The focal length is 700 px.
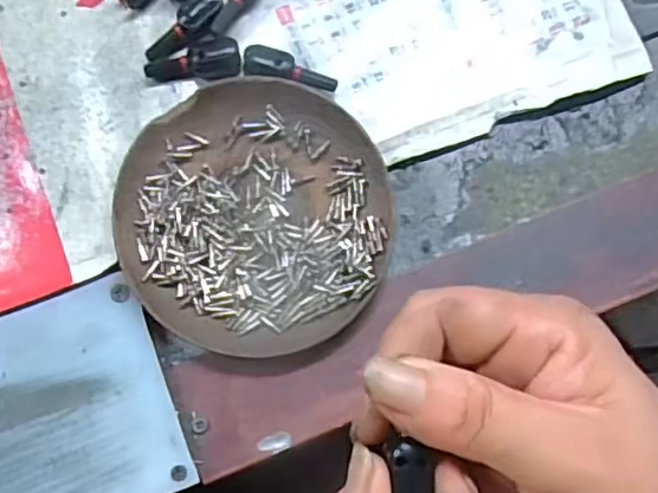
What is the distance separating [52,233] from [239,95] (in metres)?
0.102

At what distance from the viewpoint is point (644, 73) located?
0.330 m

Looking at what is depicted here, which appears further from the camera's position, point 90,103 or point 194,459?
point 90,103

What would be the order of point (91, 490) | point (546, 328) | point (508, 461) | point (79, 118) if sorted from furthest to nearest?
1. point (79, 118)
2. point (91, 490)
3. point (546, 328)
4. point (508, 461)

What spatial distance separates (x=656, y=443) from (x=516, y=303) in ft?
0.167

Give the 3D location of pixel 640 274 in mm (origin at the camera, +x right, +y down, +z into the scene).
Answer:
(134, 13, 312)

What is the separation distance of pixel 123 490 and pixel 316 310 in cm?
10.7

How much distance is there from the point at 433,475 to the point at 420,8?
222 millimetres

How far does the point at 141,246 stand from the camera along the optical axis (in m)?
0.290

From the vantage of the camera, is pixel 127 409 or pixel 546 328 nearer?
pixel 546 328

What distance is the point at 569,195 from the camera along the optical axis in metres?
0.321

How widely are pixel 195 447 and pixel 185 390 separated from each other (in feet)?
0.079

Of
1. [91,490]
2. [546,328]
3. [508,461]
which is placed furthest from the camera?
[91,490]

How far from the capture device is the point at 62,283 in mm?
295

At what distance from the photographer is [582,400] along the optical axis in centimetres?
19.7

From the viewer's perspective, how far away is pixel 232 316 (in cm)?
28.9

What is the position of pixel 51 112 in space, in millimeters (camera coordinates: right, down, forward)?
(-126, -61, 309)

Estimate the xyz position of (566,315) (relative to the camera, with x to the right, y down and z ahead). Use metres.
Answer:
(0.068, 0.020, 0.207)

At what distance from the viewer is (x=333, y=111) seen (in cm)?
30.6

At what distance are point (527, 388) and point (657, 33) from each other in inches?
8.49

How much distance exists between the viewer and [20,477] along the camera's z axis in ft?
0.893

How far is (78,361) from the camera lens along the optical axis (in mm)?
283

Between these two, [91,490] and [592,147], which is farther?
[592,147]
